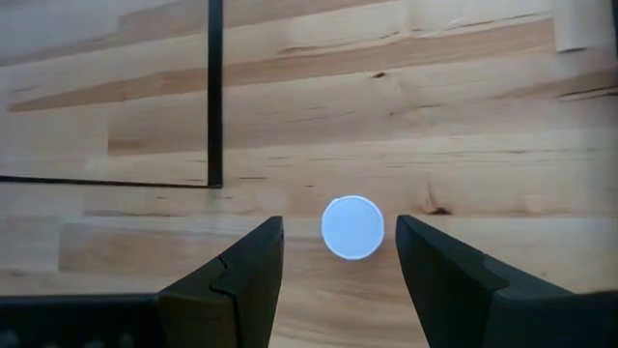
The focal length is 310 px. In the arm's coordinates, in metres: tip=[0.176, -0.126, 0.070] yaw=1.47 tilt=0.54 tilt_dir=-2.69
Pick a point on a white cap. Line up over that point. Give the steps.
White cap: pixel (352, 220)
Spot straight below the gripper: (356, 224)
Gap right in the image ≈ -0.001 m
Gap up in the image ≈ 0.002 m
Image right, in the arm's axes = (cos(yaw), sin(yaw)) = (cos(1.47), sin(1.47)) = (0.101, 0.995)
Image up, in the arm's axes = (-sin(yaw), cos(yaw)) = (-0.995, 0.101)
Move = gap right × image right + gap up × image up = -0.001 × (0.101, 0.995) + 0.002 × (-0.995, 0.101) = (-0.002, -0.001) m
Target = tip + move = (0.176, -0.126) + (-0.002, -0.001) = (0.174, -0.127) m
Distance to move = √((-0.002)² + (-0.001)²) = 0.002 m
Already lined up (within 0.02 m)? 0.002 < 0.02, so yes
